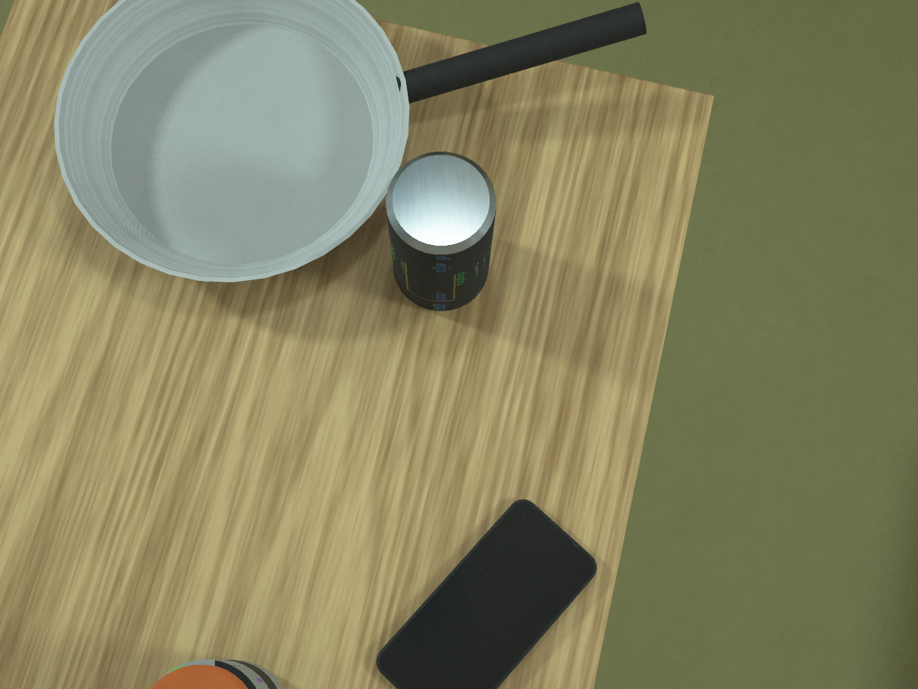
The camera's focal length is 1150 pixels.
How much is the distance from the pan near [257, 124] to the phone near [490, 606], in millimeters?
375

What's the distance from my viewpoint to the phone near [490, 606], in millimeters?
733

I'm trying to figure out how much farther back the pan near [257, 124] is than the can near [441, 229]. Any idea, in millimeters?
145

The surface at [510, 615] or the surface at [647, 575]: which one is nearer the camera?
surface at [510, 615]

Measure how much further back the surface at [857, 543] is relative to the surface at [229, 75]. Measure in millimeters.
863

What depth does the camera see the surface at [563, 423] at, in millimeters?
773

What's the depth of the surface at [276, 416] in this frame, in millimeters?
772

The surface at [500, 177] — depth, in millimeters?
820

